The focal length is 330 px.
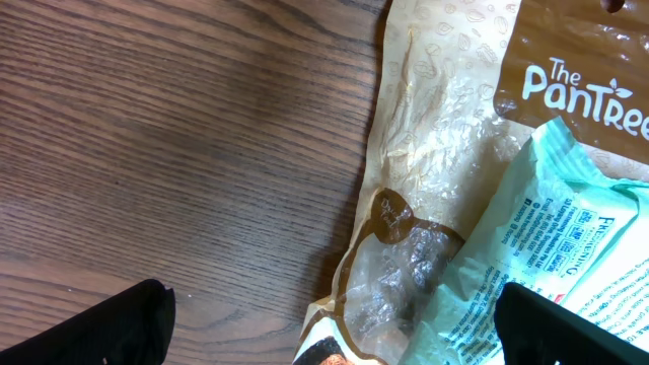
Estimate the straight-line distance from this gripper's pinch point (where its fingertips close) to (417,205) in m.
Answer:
0.055

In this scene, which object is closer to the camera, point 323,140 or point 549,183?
point 549,183

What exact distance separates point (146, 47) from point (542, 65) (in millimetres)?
157

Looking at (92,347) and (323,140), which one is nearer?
(92,347)

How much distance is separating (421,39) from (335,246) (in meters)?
0.104

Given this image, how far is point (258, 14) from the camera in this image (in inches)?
5.30

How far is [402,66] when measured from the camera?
4.87 inches

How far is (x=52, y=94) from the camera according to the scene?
14.9 cm

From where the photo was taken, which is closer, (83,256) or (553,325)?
(553,325)

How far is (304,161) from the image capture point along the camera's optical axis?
15.5 centimetres

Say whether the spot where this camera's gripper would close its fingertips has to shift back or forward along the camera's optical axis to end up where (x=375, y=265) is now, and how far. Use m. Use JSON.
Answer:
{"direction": "forward", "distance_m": 0.048}

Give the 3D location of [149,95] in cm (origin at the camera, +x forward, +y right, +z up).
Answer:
(14.8, -7.9, 4.0)

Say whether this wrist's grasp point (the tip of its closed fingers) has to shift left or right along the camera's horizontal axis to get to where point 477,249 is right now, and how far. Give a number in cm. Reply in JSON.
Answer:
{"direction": "right", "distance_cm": 5.2}

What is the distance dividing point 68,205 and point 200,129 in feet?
0.279

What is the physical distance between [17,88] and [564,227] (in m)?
0.222

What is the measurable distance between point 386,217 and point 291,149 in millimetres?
54

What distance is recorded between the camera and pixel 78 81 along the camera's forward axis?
0.147m

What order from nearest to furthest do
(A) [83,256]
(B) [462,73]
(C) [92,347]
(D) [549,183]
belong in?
1. (C) [92,347]
2. (D) [549,183]
3. (B) [462,73]
4. (A) [83,256]

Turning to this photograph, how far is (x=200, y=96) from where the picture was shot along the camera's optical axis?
147mm

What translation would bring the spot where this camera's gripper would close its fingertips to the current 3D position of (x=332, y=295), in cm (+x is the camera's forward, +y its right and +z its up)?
(7.1, 0.4, -2.3)

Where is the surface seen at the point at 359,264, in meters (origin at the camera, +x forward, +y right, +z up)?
(0.150, 0.015, -0.037)

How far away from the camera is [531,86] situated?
0.376 ft

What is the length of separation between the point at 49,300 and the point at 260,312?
0.124 meters

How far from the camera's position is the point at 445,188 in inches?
4.85

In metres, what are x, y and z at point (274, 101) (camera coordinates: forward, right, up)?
(0.146, -0.023, 0.036)

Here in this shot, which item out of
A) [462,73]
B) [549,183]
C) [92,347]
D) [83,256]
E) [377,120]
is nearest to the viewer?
[92,347]

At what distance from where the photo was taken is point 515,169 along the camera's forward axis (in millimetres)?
100
